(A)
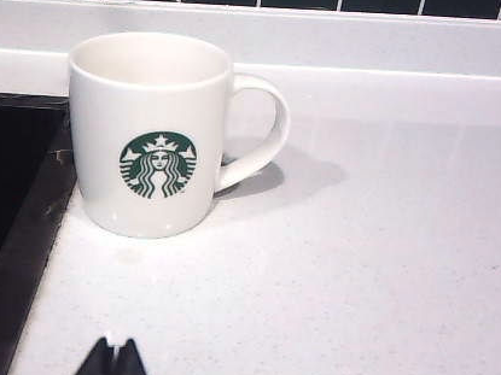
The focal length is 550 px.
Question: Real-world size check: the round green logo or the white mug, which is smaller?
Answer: round green logo

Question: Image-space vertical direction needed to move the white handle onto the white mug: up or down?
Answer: up

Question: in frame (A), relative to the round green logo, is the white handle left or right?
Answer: right

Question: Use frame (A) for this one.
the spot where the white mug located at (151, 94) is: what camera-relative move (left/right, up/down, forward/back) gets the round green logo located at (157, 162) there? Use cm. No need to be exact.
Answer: left 0 / up 3 / back 2

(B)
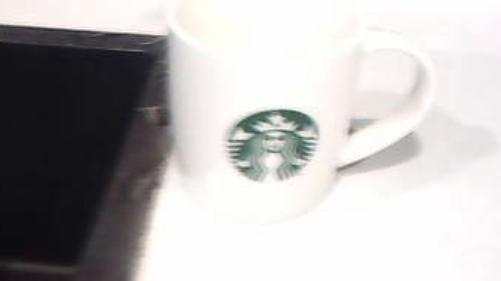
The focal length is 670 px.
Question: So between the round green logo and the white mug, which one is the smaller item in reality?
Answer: round green logo

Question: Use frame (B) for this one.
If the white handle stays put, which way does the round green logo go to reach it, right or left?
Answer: right

